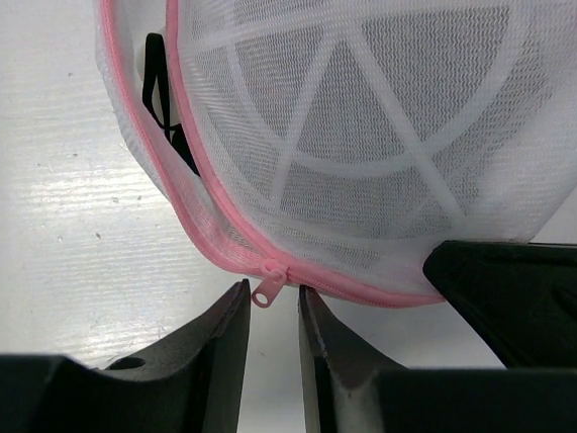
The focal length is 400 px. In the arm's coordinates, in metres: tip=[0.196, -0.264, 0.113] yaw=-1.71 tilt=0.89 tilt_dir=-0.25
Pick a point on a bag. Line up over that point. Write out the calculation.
Bag: at (357, 134)
Where the gripper would land: (273, 292)
Gap right in the picture ≈ 0.020 m
Gap up in the picture ≈ 0.050 m
Picture right, in the arm's axes = (cos(yaw), sin(yaw)) = (cos(-1.71), sin(-1.71)) = (-0.139, -0.990)
Picture up, in the arm's axes = (-sin(yaw), cos(yaw)) = (0.990, -0.139)
Move = gap right · picture right + gap up · picture up = 0.020 · (-0.139, -0.990) + 0.050 · (0.990, -0.139) = (0.047, -0.027) m
Goal = tip + move = (0.196, -0.264) + (0.047, -0.027) = (0.243, -0.291) m
Length of the move = √(0.047² + (-0.027)²) = 0.054 m
Lined up already (within 0.02 m)? 0.054 ≥ 0.02, so no
